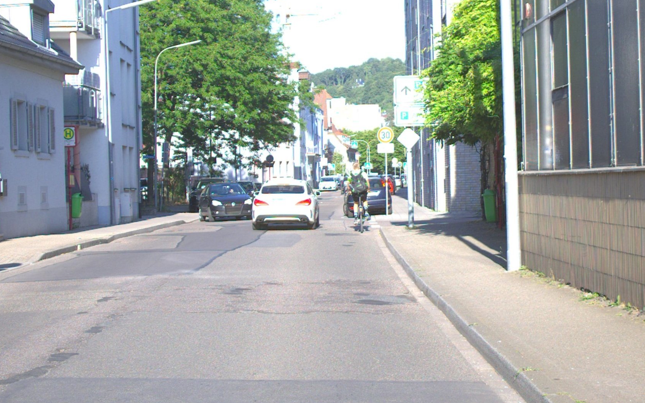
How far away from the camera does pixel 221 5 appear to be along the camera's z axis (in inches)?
2867

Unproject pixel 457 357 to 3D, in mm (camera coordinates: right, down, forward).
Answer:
(1168, 1346, 11404)

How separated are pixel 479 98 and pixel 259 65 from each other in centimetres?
4960

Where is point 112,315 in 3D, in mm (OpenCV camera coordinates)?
(-2401, 1298, 15039)

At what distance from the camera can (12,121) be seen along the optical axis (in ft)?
103

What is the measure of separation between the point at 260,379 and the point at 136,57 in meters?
39.2

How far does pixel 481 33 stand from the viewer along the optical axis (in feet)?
98.5

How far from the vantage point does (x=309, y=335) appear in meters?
13.0

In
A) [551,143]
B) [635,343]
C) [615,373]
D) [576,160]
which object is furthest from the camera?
[551,143]

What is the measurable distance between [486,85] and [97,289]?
7638 millimetres

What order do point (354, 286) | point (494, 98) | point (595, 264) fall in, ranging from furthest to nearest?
1. point (494, 98)
2. point (354, 286)
3. point (595, 264)

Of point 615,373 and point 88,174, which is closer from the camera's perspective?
point 615,373

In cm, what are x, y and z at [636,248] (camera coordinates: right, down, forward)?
(302, 45, 1268)

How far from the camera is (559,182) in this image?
16.2 m

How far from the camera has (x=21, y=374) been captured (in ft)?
35.0

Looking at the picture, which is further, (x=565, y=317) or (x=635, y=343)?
(x=565, y=317)

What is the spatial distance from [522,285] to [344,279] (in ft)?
13.2

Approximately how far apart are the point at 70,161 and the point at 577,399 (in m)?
30.1

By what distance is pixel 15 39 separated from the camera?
30.9 m

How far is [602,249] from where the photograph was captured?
1406cm

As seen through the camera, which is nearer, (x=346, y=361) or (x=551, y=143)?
(x=346, y=361)

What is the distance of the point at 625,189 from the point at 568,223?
268 cm

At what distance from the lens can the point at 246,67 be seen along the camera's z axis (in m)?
72.1
